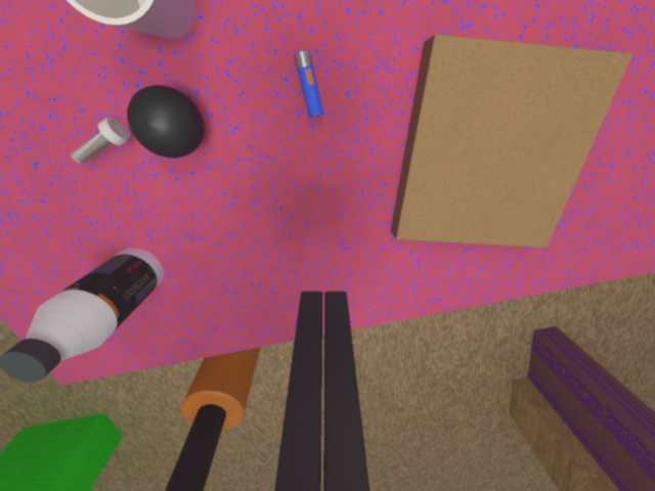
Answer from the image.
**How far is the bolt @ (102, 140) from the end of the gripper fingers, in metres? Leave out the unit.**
0.263

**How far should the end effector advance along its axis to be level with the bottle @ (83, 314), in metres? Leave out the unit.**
0.069

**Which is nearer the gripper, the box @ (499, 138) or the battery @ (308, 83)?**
battery

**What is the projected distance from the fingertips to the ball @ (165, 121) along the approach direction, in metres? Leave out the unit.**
0.124

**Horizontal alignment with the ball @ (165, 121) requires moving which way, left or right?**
left

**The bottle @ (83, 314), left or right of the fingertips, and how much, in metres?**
left: 0.197

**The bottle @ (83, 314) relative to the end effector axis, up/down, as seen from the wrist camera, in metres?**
down: 0.064

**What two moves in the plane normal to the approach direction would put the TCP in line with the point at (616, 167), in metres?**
right: 0.308 / up: 0.030

